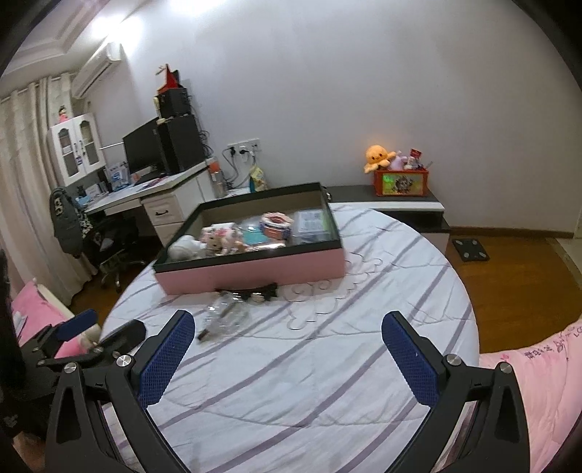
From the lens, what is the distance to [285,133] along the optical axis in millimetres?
1334

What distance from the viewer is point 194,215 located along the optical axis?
1.520 feet

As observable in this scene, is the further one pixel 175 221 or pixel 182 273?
pixel 175 221

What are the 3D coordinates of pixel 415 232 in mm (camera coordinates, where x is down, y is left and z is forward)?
(-30, -224, 345)

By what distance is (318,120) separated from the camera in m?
1.24

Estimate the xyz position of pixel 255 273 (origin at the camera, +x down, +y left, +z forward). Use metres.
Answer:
(0.031, 0.042, 0.294)

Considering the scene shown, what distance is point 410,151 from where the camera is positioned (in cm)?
119.2

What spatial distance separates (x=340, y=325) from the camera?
0.23 meters

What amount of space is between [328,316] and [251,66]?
1545 millimetres

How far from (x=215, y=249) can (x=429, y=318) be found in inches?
14.02

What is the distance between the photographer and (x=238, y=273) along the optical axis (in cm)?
29.5

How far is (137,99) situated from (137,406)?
2.24m

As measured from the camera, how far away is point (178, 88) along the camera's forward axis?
3.538ft

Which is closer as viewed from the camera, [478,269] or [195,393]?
[195,393]

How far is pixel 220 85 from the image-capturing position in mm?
1192

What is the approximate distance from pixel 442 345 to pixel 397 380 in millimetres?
64

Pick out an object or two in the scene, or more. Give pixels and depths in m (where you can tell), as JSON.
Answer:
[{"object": "red toy crate", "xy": [399, 182], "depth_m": 1.140}, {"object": "low cabinet", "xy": [399, 204], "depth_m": 1.105}, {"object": "desk", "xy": [145, 193], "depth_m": 1.169}, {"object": "clear corked glass bottle", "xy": [227, 315]}, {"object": "shallow pink box", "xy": [254, 271], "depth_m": 0.292}]

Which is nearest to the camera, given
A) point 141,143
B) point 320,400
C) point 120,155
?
point 320,400
